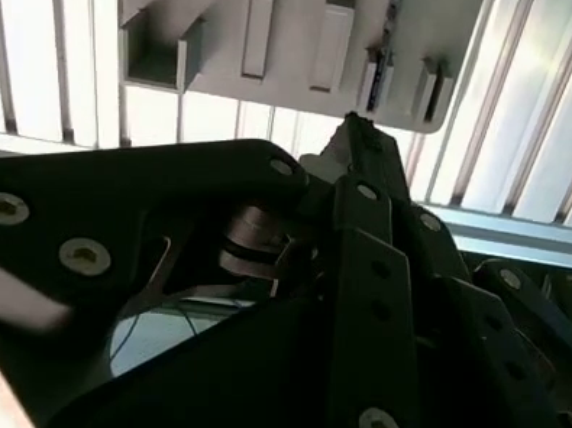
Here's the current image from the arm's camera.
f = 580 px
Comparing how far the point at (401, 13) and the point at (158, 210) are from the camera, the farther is the point at (401, 13).
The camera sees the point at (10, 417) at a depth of seventy-two millimetres.
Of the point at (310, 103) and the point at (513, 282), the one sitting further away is the point at (310, 103).
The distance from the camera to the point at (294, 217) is one hundred fourteen millimetres.
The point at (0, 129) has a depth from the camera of four hundred ten millimetres.
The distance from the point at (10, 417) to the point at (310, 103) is three hundred sixteen millimetres.
